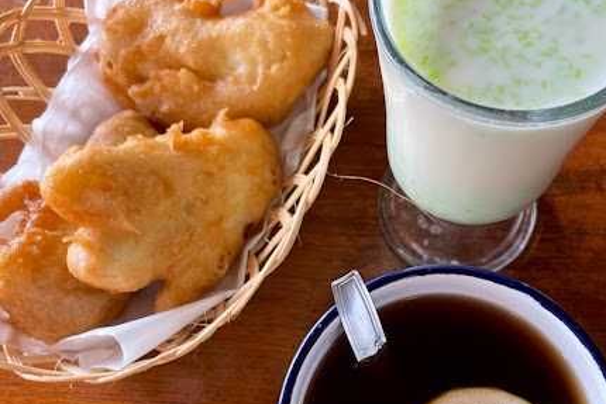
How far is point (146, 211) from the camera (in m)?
0.258
